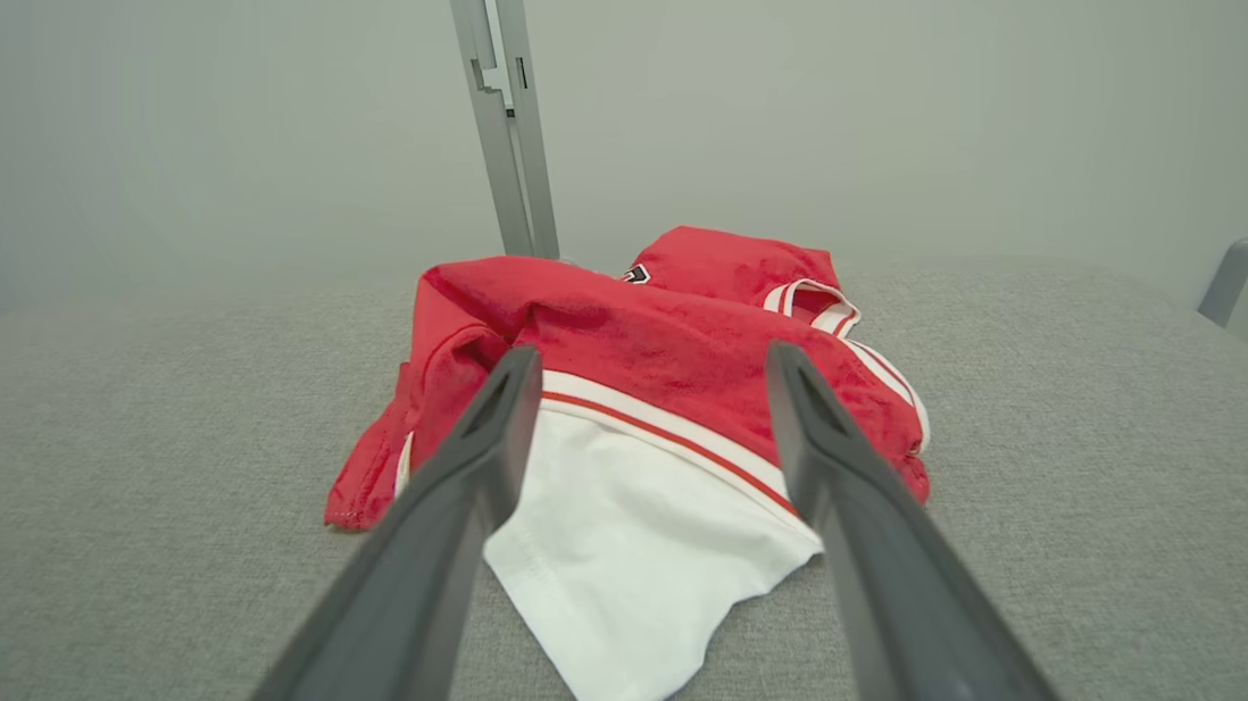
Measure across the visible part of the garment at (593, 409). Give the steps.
Actual span: about 18.8 cm
Edge pixels: (479, 260), (738, 599)
Apparent span = sqrt((738 - 479)^2 + (599 - 260)^2) = 427 px
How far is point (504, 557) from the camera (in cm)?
21.3
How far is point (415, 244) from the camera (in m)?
0.776
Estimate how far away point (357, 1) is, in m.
0.625
